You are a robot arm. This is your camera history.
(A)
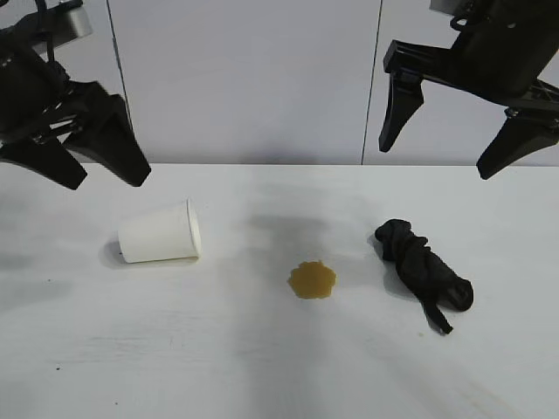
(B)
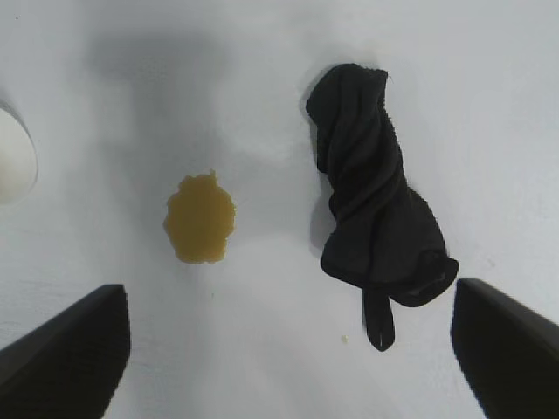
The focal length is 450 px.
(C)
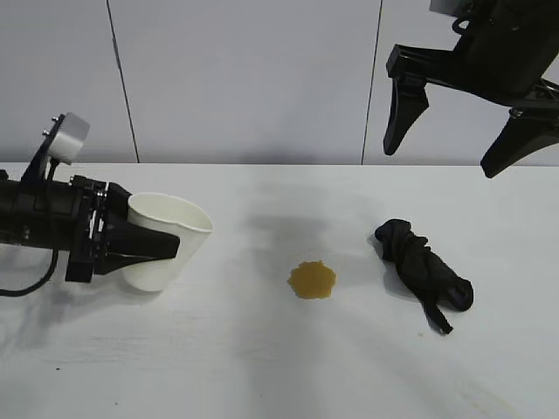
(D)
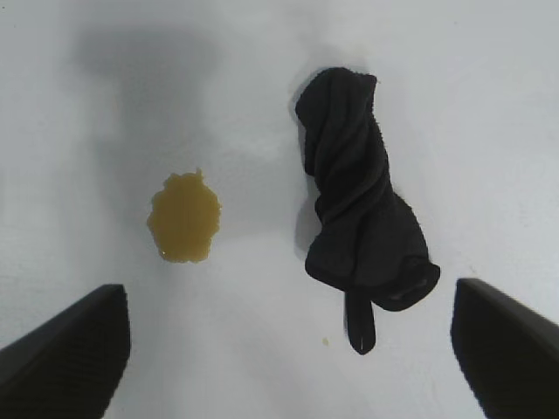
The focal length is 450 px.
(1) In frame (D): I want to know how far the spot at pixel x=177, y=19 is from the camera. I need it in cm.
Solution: 28.4 cm.
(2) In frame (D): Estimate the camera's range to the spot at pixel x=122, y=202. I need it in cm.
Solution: 29.8 cm.
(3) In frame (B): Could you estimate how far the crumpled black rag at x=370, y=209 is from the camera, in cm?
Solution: 23.5 cm.
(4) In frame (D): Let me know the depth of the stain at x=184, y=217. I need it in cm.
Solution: 29.0 cm.
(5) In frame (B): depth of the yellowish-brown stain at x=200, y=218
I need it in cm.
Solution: 29.2 cm.
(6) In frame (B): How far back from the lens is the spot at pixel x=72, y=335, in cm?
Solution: 9.3 cm.
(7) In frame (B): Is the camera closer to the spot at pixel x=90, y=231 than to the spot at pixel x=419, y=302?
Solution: Nope.
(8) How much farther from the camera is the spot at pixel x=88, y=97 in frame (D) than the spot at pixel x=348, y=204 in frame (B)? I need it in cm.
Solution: 6.0 cm.
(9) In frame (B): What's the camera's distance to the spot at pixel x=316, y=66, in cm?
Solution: 26.8 cm.
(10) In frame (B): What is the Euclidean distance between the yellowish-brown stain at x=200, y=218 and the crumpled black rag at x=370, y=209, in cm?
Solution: 11.5 cm.
